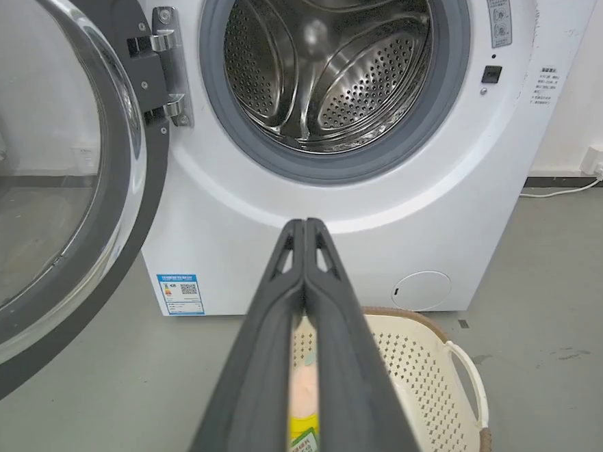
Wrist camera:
Q: Depth to pixel (241, 238), please.
A: Approx. 53.9 cm.
Q: How far apart, point to point, are pixel (330, 104) and pixel (601, 115)?
A: Approx. 88.8 cm.
Q: Between pixel (422, 85) and pixel (228, 113), what's the distance?
A: Approx. 27.3 cm.
Q: depth of pixel (495, 271) relative to pixel (454, 39), how much more
A: Approx. 41.3 cm.
Q: Going by depth from the camera, is pixel (422, 85) the nearer one relative to pixel (601, 115)?
A: Yep.
Q: Need depth of pixel (228, 113) from the camera.
A: Approx. 44.0 cm.
